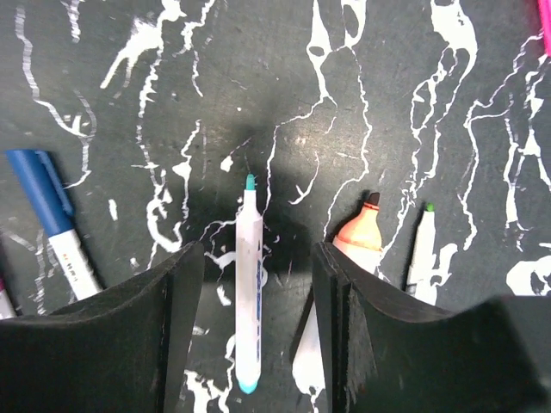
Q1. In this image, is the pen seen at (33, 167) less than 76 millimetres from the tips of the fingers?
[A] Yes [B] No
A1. B

